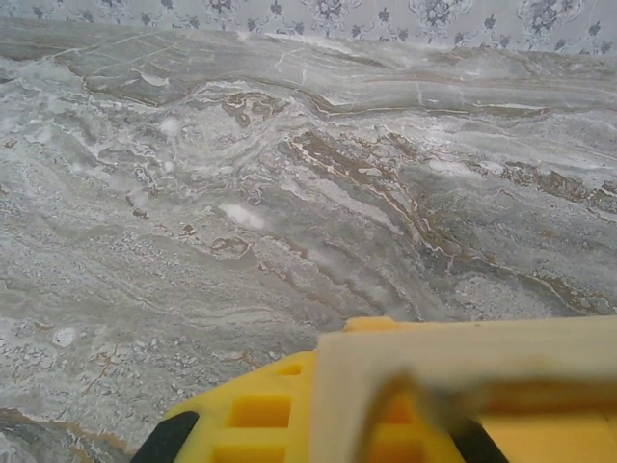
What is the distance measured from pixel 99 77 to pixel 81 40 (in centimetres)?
7.6

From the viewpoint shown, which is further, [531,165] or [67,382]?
[531,165]

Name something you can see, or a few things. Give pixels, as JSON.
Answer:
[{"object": "pale cardboard strip", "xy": [463, 359]}]

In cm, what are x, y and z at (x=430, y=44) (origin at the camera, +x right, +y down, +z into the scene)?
(12.4, -19.8, 39.8)

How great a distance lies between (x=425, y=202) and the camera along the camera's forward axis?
0.257 m

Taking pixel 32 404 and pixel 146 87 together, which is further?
pixel 146 87

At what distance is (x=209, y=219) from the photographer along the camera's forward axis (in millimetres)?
238

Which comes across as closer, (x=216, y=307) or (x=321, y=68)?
(x=216, y=307)

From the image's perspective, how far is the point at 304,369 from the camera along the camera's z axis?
8.0 centimetres

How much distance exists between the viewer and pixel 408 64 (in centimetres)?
37.2

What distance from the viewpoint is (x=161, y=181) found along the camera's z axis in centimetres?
25.6

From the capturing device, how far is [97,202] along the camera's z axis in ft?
0.795

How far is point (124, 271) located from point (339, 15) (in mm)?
349

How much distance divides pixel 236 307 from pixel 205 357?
0.098ft

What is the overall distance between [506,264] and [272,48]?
297 millimetres

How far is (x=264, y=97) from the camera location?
1.059ft

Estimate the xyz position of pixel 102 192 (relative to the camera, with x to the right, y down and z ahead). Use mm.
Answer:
(-139, -26, 248)

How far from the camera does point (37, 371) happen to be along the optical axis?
17.6 cm
